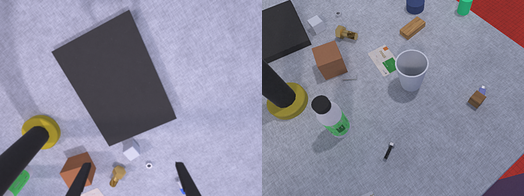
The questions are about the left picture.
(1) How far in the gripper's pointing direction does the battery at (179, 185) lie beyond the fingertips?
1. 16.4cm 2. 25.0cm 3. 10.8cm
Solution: 2
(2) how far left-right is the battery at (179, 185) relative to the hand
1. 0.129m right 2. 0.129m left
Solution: 1
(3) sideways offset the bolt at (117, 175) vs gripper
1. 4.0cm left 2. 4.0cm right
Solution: 1
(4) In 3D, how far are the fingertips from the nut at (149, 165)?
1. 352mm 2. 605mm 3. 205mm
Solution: 1
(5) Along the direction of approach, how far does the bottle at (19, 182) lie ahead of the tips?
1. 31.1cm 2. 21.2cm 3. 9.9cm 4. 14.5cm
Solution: 2
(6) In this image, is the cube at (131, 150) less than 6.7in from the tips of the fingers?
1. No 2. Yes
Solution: 1
